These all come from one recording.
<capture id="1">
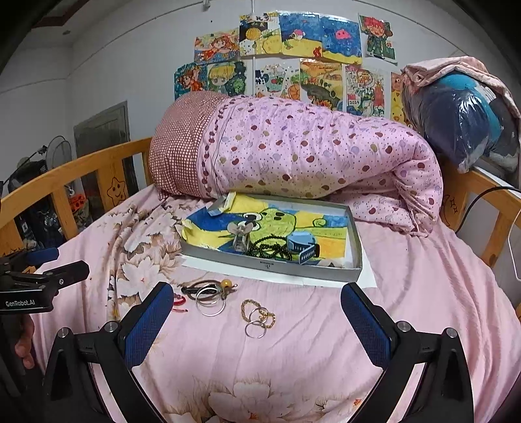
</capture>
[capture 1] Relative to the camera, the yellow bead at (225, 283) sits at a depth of 305mm.
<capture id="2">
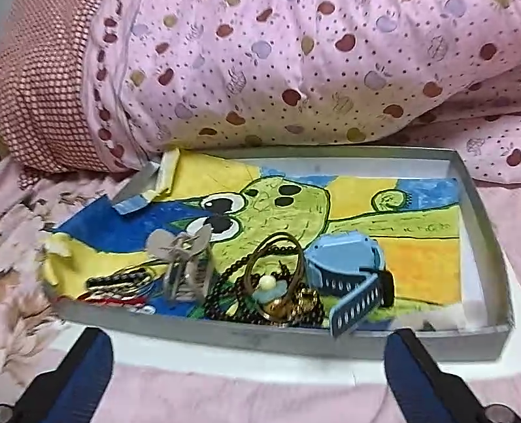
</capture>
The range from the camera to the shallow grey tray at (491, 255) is 267mm.
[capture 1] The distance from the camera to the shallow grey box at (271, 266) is 340mm.
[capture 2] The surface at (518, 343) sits 221mm from the camera.
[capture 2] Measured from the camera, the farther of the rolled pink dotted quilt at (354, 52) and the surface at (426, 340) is the rolled pink dotted quilt at (354, 52).
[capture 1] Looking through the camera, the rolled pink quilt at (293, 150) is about 460mm away.
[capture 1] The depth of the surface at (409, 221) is 404mm.
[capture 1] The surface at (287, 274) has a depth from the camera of 345mm.
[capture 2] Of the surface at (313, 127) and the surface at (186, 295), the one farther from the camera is the surface at (313, 127).
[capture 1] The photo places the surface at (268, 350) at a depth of 221mm.
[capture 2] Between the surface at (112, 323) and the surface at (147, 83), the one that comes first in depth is the surface at (112, 323).
